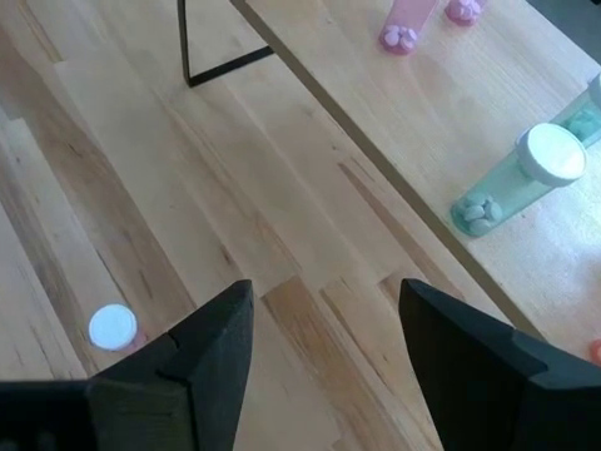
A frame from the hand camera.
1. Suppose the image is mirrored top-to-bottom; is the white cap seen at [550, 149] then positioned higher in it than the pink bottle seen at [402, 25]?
yes
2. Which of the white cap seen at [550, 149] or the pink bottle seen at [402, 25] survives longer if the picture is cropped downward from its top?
the white cap
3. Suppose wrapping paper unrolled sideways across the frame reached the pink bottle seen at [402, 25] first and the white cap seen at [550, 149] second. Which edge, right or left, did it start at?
left
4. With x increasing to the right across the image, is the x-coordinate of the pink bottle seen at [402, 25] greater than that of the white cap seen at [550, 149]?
no
